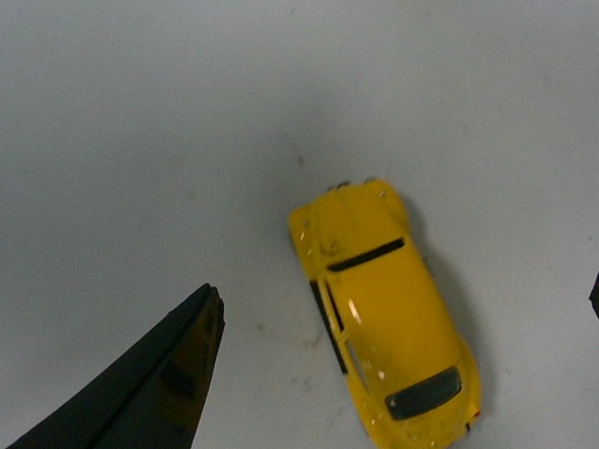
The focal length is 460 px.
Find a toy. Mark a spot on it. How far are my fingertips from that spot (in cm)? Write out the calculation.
Where the fingertips would meet: at (386, 288), depth: about 10.0 cm
Toy: at (408, 364), depth: about 16.5 cm
Forward = object depth - fingertip depth = 16.5 - 10.0 = 6.5 cm
Right of the fingertips: about 1.3 cm
Down from the fingertips: about 4.2 cm
Distance = sqrt(forward^2 + right^2 + down^2) = sqrt(6.5^2 + 1.3^2 + 4.2^2) = 7.8 cm
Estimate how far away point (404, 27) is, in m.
0.262
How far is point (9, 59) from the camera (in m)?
0.246
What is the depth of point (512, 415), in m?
0.175
